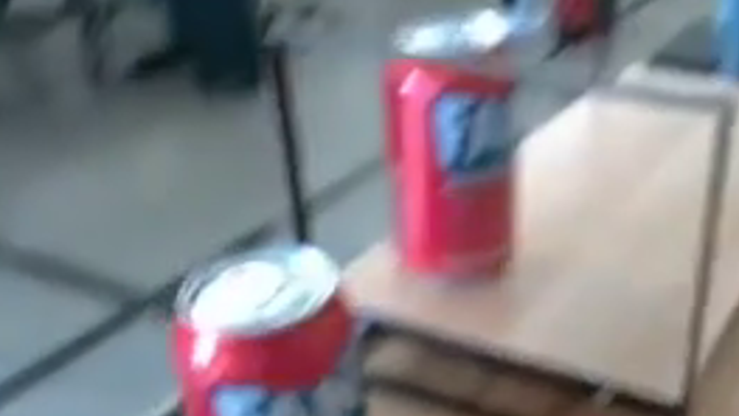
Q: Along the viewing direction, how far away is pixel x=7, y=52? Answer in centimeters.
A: Roughly 438.3 centimeters from the viewpoint.
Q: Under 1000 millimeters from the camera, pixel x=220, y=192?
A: nope
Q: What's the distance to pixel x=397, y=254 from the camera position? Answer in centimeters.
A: Maybe 48.6 centimeters.
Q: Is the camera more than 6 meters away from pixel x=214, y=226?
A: nope
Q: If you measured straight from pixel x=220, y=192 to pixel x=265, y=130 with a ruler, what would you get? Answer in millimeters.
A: My estimate is 554 millimeters.
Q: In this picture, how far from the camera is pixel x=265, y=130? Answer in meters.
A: About 3.446 meters from the camera.
